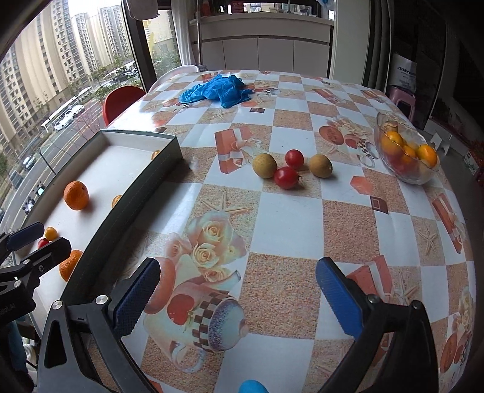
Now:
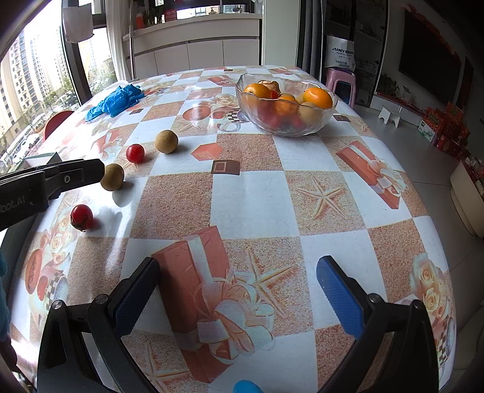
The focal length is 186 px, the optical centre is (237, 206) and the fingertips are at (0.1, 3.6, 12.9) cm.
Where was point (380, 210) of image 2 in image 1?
[452, 253]
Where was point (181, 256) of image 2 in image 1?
[366, 277]
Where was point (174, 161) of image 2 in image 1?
[338, 188]
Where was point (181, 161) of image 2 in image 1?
[346, 190]
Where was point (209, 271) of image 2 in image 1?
[382, 288]
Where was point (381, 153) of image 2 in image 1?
[455, 206]
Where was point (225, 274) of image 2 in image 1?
[390, 290]
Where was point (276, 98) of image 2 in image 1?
[404, 147]
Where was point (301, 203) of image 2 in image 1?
[420, 242]
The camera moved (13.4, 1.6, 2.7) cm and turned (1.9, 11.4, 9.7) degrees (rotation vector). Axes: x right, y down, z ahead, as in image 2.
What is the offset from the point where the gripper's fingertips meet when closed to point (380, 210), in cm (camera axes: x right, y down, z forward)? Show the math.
Match in image 1: (452, 253)
Lens distortion: too large to triangulate
Depth by eye ≈ 13.4 cm
Right of the camera ≈ 13.1 cm
Down from the camera ≈ 0.4 cm
Offset = (right, down, depth) - fingertips = (13.1, 0.4, 13.4) - (0.1, 3.6, 12.9) = (13.0, -3.2, 0.5) cm
Between the fingers? no
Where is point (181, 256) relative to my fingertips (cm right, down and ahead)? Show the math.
Match in image 1: (366, 277)
Lens distortion: too large to triangulate
Depth by eye ≈ 11.7 cm
Right of the camera ≈ -3.8 cm
Down from the camera ≈ 3.3 cm
Offset = (right, down, depth) - fingertips = (-3.8, 3.3, 11.7) - (0.1, 3.6, 12.9) = (-3.9, -0.3, -1.2) cm
Between the fingers? maybe
